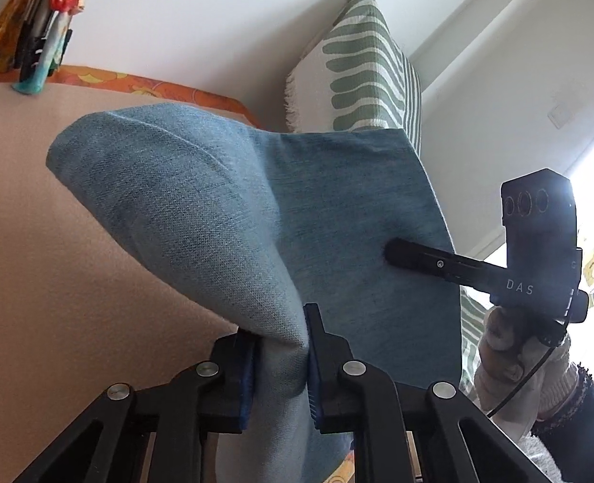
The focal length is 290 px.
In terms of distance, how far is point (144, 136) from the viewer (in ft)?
0.27

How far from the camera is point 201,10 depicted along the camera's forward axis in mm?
342

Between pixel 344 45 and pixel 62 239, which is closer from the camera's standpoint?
pixel 62 239

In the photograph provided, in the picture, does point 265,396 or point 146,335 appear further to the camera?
point 146,335

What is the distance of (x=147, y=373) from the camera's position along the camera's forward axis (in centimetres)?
17.2

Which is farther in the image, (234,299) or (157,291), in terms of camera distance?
(157,291)

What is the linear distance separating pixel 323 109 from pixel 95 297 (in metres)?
0.50

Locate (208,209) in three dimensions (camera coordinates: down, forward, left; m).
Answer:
(-0.009, 0.083, 0.026)

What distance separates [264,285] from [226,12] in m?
0.50

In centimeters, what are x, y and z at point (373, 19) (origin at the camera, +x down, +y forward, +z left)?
(-47.2, 48.6, -17.3)

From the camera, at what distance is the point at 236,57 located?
46.8cm

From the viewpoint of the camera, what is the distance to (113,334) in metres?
0.17

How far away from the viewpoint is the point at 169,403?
0.194 feet

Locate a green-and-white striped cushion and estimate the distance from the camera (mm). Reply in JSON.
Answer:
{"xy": [363, 71], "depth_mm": 516}

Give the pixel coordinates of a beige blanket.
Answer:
[0,230]

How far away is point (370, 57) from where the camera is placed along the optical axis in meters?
0.51

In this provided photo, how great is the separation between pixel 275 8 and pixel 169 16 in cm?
20.9

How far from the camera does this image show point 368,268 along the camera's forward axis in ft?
0.58

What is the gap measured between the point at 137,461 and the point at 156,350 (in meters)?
0.15
